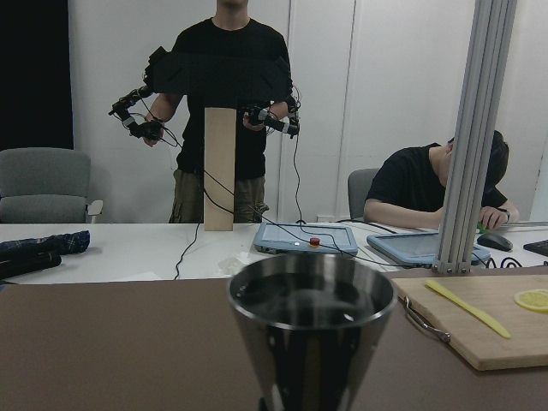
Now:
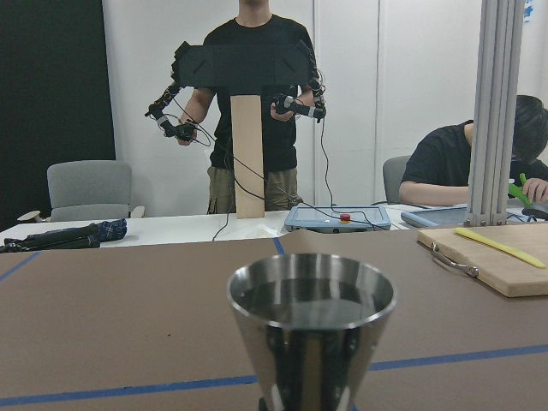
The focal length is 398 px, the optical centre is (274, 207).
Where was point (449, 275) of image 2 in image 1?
[423, 338]
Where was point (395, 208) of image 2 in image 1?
[360, 227]
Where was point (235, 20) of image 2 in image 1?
[211, 21]
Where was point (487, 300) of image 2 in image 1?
[459, 374]
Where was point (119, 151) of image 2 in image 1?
[77, 139]
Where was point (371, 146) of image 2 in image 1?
[336, 153]
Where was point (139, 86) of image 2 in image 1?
[102, 72]
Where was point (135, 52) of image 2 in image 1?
[101, 36]
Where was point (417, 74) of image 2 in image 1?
[385, 85]
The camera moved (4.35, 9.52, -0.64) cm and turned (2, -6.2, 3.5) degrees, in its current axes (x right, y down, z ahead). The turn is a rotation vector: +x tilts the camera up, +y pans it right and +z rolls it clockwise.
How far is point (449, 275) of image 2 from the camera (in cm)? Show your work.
In image 1: (423, 338)
Lens distortion: small
Corrected for the turn = (423, 338) rotated by (-2, 6.2, -3.5) degrees = (485, 349)
Disparity in y = 349 - 275 = 74 px
Pixels from centre = 349 - 207 = 142 px
Depth = (focal length × move down - pixels from centre × move ahead) / disparity = (398 × 9.52 - 142 × (-0.64)) / 74 = (3788.96 - (-90.88)) / 74 = 3879.84 / 74 = 52.4 cm
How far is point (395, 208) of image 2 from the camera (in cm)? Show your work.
In image 1: (360, 227)
Lens distortion: small
Corrected for the turn = (360, 227) rotated by (-2, 6.2, -3.5) degrees = (408, 235)
Disparity in y = 235 - 208 = 27 px
Pixels from centre = 235 - 207 = 28 px
Depth = (focal length × move down - pixels from centre × move ahead) / disparity = (398 × 9.52 - 28 × (-0.64)) / 27 = (3788.96 - (-17.92)) / 27 = 3806.88 / 27 = 141.0 cm
